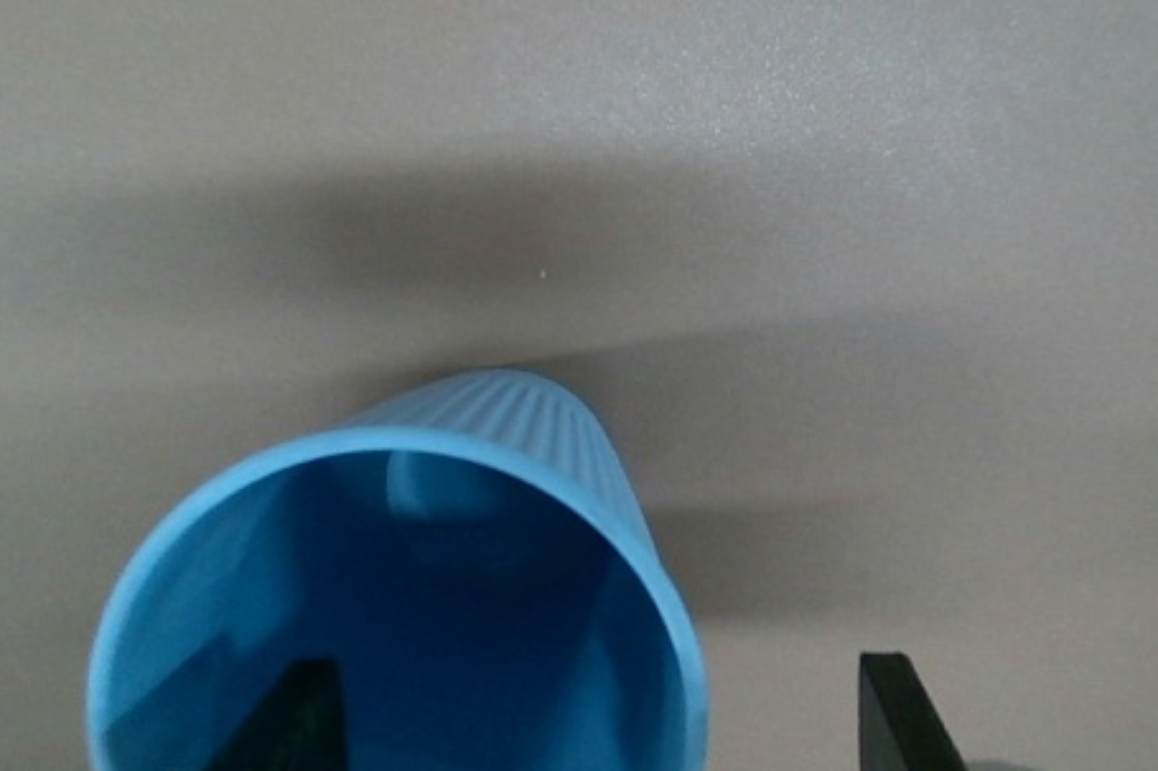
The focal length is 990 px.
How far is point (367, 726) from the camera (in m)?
0.18
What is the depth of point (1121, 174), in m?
0.23
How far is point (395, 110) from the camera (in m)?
0.22
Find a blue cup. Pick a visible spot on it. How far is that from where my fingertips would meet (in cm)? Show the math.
Where the fingertips would meet: at (600, 683), depth: about 16.4 cm
Blue cup: at (451, 543), depth: about 23.7 cm
Ahead = object depth - fingertip depth = 23.7 - 16.4 = 7.3 cm
Right of the fingertips: about -4.1 cm
Down from the fingertips: about -0.7 cm
Total distance = sqrt(ahead^2 + right^2 + down^2) = sqrt(7.3^2 + (-4.1)^2 + (-0.7)^2) = 8.4 cm
